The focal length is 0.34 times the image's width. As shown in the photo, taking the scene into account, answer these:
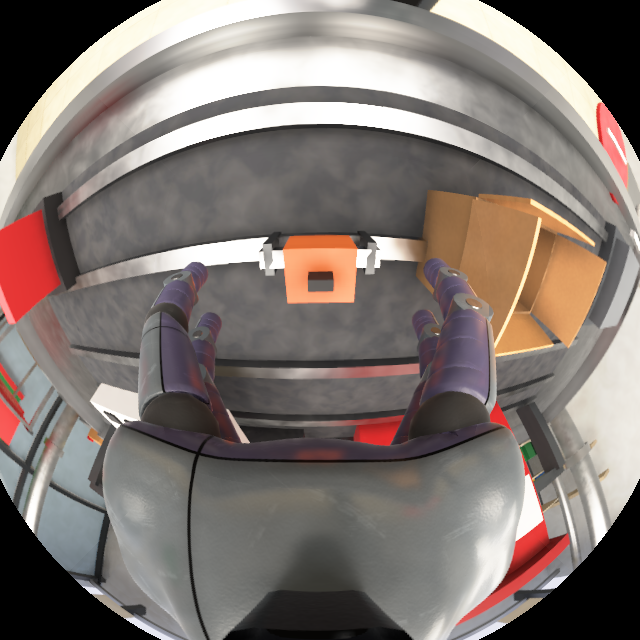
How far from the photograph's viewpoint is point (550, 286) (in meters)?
0.17

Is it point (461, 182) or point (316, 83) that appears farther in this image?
point (461, 182)

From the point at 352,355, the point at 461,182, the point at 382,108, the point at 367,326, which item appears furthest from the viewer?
the point at 352,355

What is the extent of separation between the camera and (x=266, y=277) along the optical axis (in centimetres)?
30.0

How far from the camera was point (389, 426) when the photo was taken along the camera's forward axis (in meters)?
0.51

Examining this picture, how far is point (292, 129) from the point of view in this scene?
0.608 ft

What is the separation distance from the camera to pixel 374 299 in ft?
1.06

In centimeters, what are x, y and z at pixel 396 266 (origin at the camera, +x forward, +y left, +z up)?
(29.2, -11.1, 7.7)

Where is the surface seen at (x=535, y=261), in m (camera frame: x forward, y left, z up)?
(0.190, -0.311, 0.084)

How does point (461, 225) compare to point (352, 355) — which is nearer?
point (461, 225)

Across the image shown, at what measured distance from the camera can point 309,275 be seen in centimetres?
16.9

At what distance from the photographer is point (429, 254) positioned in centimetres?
25.0

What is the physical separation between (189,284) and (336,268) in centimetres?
11.3

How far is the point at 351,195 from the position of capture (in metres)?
0.24

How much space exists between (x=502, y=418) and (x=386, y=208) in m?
0.72

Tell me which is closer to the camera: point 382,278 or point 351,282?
point 351,282

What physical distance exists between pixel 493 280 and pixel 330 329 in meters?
0.26

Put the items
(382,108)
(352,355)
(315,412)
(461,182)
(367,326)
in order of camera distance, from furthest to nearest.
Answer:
(315,412), (352,355), (367,326), (461,182), (382,108)

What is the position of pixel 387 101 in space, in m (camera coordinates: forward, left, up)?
(0.158, -0.083, 0.270)

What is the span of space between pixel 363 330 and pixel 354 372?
8.6 cm

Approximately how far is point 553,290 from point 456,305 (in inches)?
10.85

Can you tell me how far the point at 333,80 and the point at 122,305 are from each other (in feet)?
1.77

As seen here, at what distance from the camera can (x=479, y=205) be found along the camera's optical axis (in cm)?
13.3
